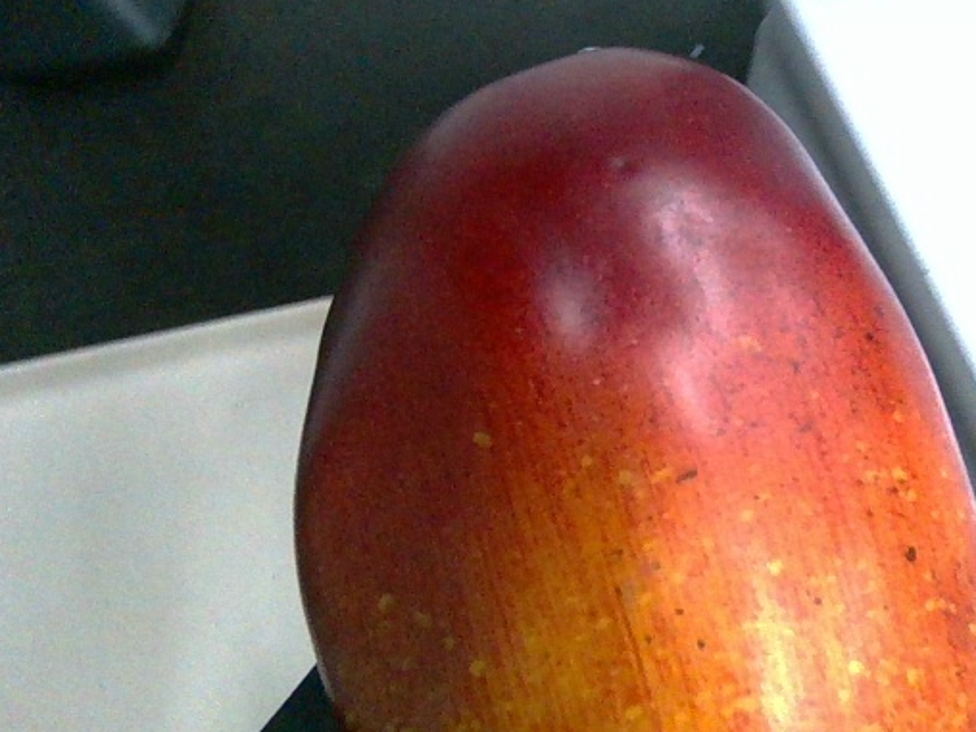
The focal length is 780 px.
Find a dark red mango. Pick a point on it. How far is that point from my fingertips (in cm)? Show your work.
Where the fingertips would meet: at (646, 568), depth: about 10.0 cm
Dark red mango: at (658, 494), depth: about 5.9 cm
Forward = object depth - fingertip depth = 5.9 - 10.0 = -4.1 cm
Right of the fingertips: about -0.3 cm
Down from the fingertips: about -1.5 cm
Straight-line distance = sqrt(forward^2 + right^2 + down^2) = sqrt((-4.1)^2 + (-0.3)^2 + (-1.5)^2) = 4.4 cm
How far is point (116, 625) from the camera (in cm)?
23.5
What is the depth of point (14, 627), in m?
0.236
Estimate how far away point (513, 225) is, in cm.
6.7
